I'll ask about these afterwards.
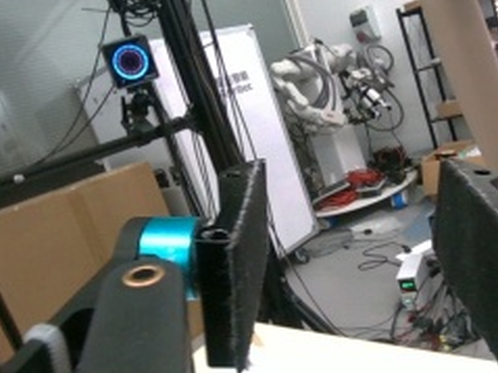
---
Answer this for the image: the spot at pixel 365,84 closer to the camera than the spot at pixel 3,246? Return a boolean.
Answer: false
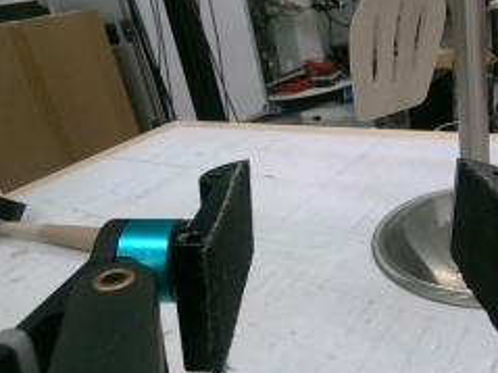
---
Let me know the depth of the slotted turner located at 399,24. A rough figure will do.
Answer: roughly 0.3 m
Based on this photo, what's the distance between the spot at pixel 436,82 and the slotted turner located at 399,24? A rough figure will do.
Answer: roughly 1.6 m
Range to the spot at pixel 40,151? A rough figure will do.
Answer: roughly 2.0 m
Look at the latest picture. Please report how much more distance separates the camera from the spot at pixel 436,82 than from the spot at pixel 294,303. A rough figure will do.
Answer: roughly 1.4 m
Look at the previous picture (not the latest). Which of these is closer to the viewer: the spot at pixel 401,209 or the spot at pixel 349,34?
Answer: the spot at pixel 401,209
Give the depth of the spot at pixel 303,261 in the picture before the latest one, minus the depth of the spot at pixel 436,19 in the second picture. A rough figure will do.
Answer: 2.3 m
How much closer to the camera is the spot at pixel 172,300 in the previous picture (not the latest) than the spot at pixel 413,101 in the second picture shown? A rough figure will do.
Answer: 0.3 m
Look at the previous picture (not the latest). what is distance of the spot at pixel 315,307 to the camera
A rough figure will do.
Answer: roughly 2.0 m
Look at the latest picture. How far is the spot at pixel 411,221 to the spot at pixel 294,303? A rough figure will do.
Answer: roughly 0.1 m
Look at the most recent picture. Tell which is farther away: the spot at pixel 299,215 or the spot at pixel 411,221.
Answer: the spot at pixel 299,215
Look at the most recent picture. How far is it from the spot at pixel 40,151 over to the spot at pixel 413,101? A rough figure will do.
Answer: roughly 1.9 m
